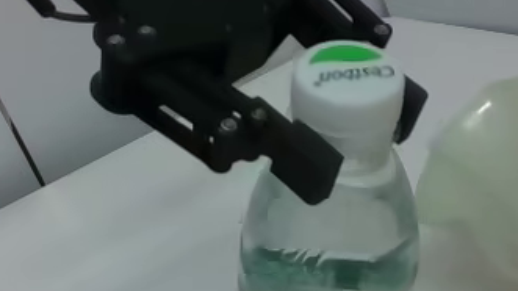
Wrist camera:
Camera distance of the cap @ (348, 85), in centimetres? Roughly 28.4 centimetres from the viewpoint.
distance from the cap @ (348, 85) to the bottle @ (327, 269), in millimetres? It comes to 63 millimetres.
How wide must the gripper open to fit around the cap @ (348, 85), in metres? 0.033 metres
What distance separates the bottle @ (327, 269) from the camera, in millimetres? It's about 311 millimetres away.
